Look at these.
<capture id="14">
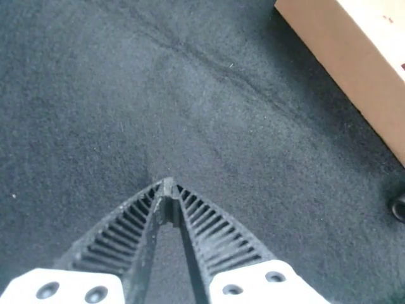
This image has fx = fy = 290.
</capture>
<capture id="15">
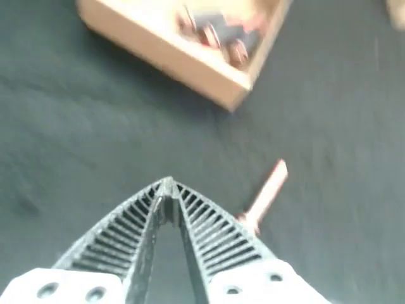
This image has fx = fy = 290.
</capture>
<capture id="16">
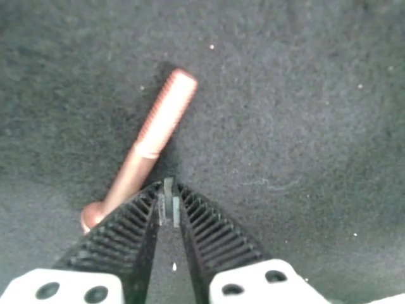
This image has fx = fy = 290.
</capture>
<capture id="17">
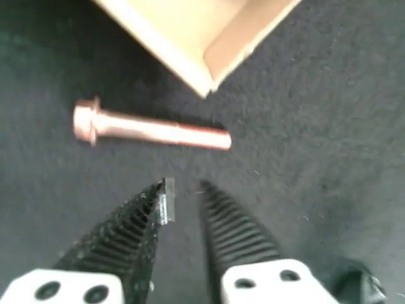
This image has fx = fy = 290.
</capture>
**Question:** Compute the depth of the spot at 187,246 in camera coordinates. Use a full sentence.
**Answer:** From where the picture was taken, the spot at 187,246 is about 174 millimeters away.

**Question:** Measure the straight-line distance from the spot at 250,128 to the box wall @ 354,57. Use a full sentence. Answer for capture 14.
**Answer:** distance from the spot at 250,128 to the box wall @ 354,57 is roughly 72 millimeters

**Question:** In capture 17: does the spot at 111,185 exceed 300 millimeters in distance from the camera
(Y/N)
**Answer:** N

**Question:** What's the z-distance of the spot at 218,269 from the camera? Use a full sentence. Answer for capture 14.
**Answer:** Relative to the camera, the spot at 218,269 sits at a depth of 80 millimeters.

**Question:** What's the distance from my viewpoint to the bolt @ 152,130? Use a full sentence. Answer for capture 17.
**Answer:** The depth of the bolt @ 152,130 is 140 millimeters.

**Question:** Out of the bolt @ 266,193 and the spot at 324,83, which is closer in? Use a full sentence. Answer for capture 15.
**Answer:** Looking at the bolt @ 266,193 and the spot at 324,83, the camera sits closer to the bolt @ 266,193.

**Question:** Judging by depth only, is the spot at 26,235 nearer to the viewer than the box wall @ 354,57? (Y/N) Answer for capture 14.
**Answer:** Y

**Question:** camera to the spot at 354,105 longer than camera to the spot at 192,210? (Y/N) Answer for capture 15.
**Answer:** Y

